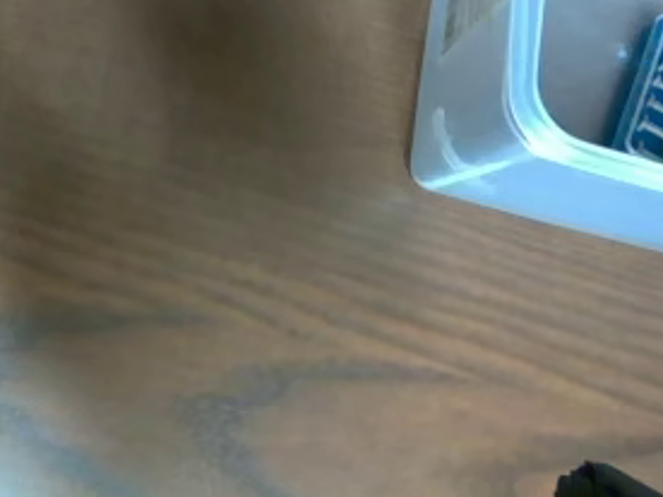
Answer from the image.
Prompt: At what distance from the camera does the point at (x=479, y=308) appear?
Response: 12.5 inches

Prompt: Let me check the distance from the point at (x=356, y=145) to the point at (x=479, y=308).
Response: 3.1 inches

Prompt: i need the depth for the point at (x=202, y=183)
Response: 11.3 inches

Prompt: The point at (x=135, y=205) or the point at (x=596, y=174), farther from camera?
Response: The point at (x=135, y=205)

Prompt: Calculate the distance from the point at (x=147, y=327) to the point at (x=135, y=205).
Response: 1.8 inches

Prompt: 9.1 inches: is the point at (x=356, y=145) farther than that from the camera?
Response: Yes

